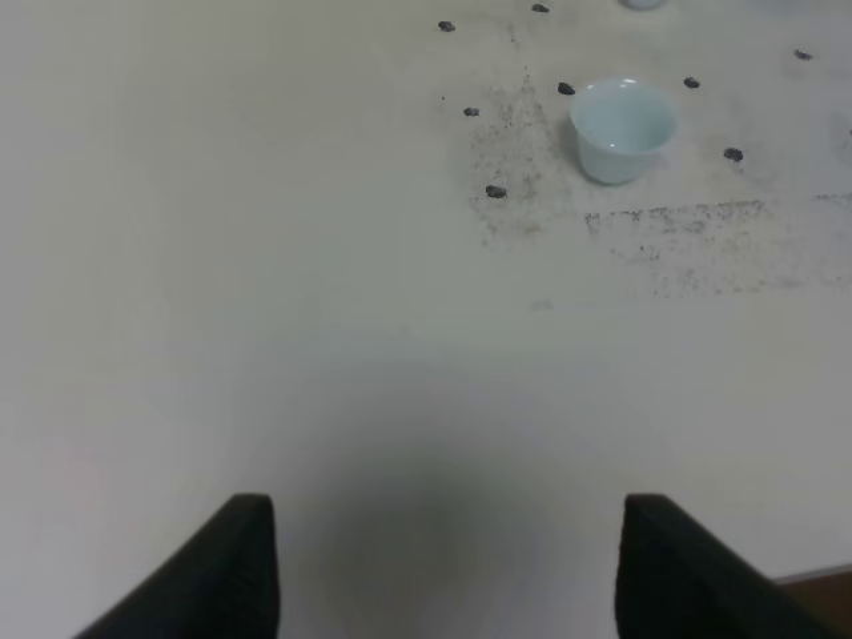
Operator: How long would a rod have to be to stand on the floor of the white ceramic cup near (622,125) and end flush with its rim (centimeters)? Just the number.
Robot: 3
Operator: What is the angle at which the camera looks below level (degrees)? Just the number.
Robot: 56
